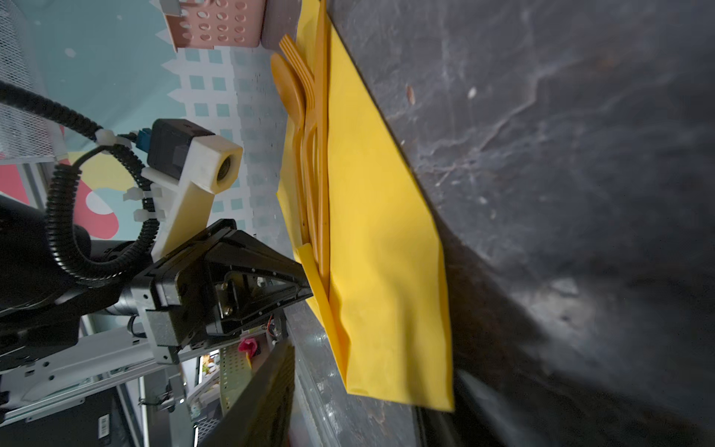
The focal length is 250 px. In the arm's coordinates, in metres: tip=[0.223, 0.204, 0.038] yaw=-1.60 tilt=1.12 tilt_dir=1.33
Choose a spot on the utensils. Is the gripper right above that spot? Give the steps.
Utensils: pixel (323, 164)
Spot straight below the gripper: (396, 336)
Error right in the picture: about -0.076 m
Error up in the picture: about 0.061 m
Picture right, in the arm's axes = (cos(yaw), sin(yaw)) = (cos(-1.60), sin(-1.60)) = (-0.029, -1.000)
Picture up, in the arm's axes = (-sin(yaw), cos(yaw)) = (1.000, -0.029)
Move = error right * picture right + error up * picture up = -0.076 * (-0.029, -1.000) + 0.061 * (1.000, -0.029) = (0.063, 0.074) m
New position = tip + move = (0.223, 0.204) + (0.063, 0.074) = (0.286, 0.278) m
Distance to move = sqrt(0.063^2 + 0.074^2) = 0.097 m
Lined up (within 0.02 m)? 0.097 >= 0.02, so no
